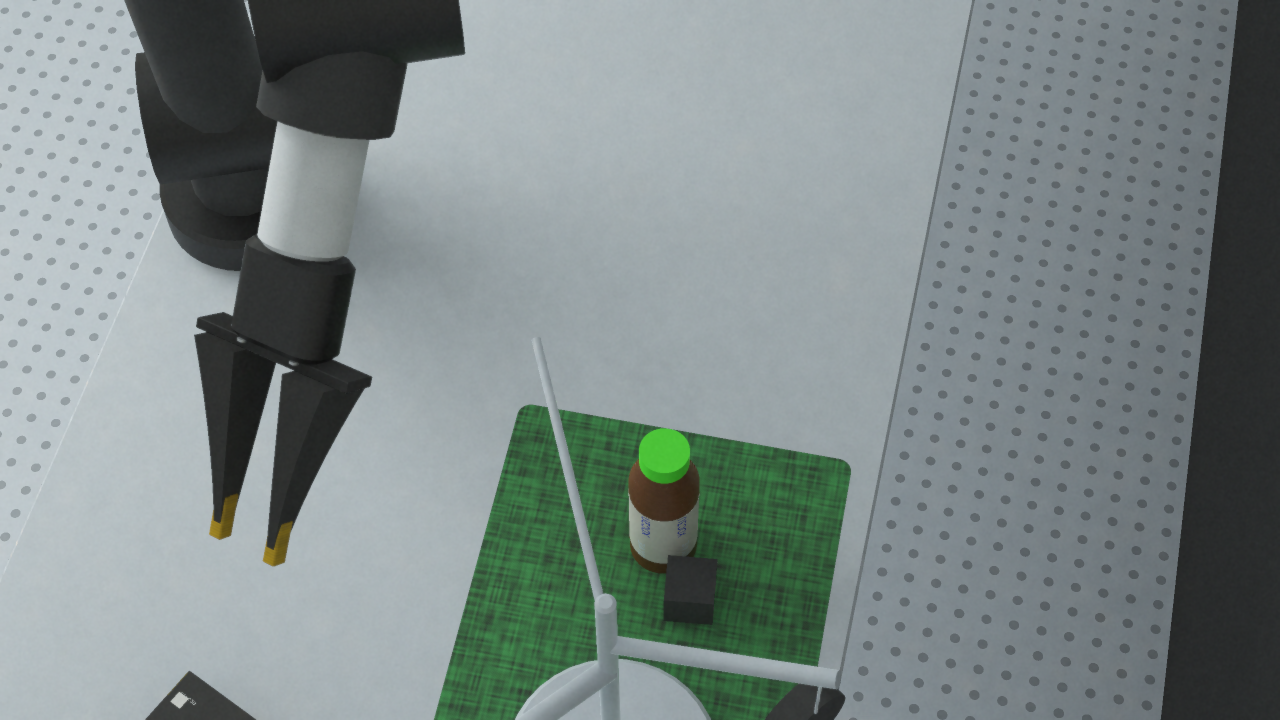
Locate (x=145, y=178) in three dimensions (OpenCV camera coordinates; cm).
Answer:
(-53.7, -19.7, 219.5)

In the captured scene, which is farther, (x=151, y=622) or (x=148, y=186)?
(x=148, y=186)

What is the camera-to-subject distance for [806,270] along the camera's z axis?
1.40 m

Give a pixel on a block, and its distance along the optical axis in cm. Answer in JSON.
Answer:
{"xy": [690, 589], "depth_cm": 124.1}

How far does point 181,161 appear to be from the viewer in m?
1.31

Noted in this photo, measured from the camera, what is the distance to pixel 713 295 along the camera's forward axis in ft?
4.56

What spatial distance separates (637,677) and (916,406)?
0.87 metres

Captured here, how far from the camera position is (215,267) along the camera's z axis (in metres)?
1.40

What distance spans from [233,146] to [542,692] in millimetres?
404

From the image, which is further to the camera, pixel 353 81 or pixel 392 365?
pixel 392 365

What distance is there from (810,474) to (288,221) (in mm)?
459

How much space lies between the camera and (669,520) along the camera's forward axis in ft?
3.99

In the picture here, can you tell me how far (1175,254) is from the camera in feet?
7.01

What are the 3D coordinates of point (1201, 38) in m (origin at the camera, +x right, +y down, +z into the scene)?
(0.636, -0.364, 2.291)

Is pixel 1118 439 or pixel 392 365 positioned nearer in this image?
pixel 392 365

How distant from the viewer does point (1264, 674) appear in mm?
1456

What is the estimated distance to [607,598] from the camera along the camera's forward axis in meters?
1.02

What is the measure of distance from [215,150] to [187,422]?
0.18 meters
